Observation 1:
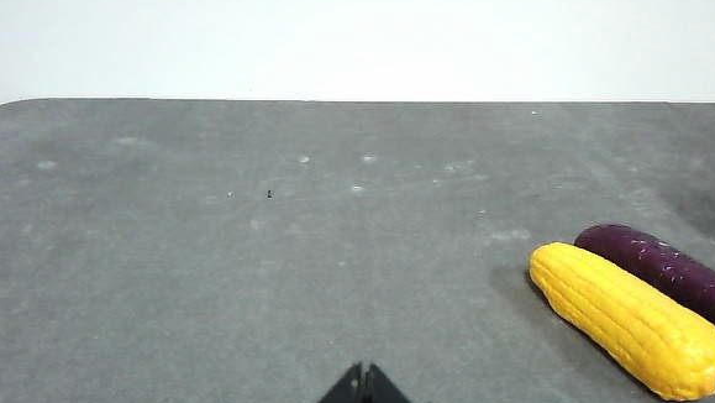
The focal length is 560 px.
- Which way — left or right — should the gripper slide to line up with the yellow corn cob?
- right
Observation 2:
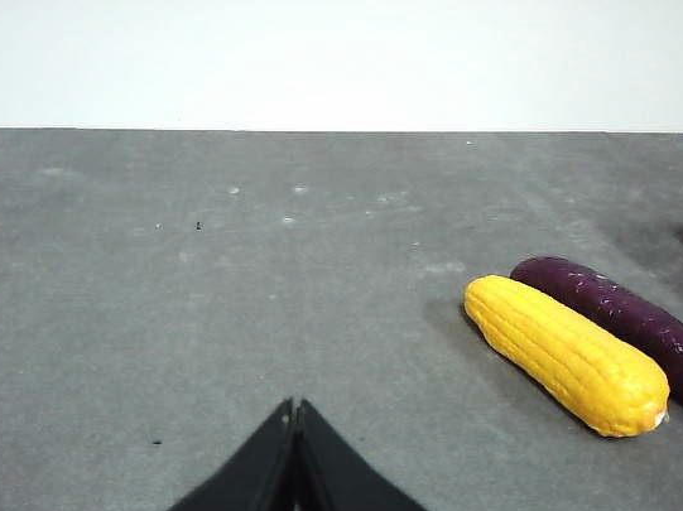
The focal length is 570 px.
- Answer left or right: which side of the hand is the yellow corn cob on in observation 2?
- right
